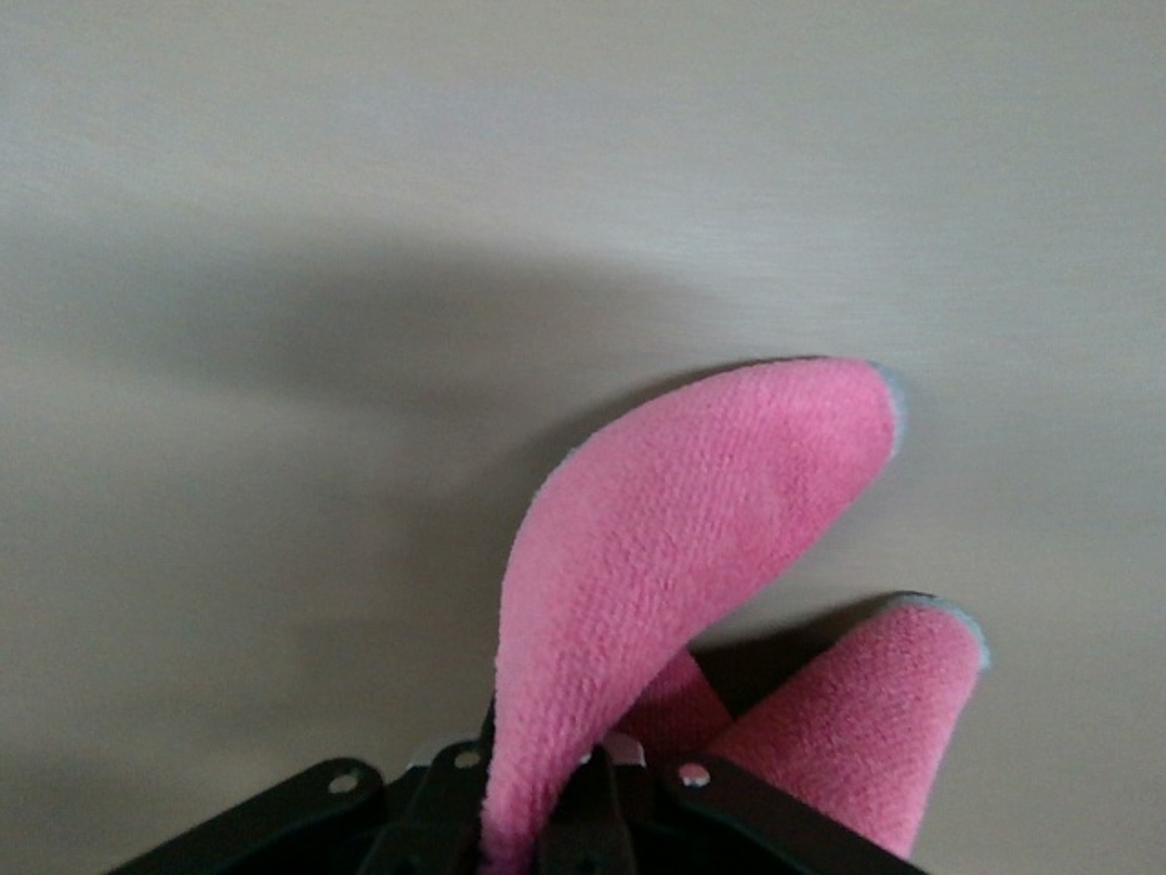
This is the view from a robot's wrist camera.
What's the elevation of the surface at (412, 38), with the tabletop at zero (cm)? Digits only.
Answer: 0.0
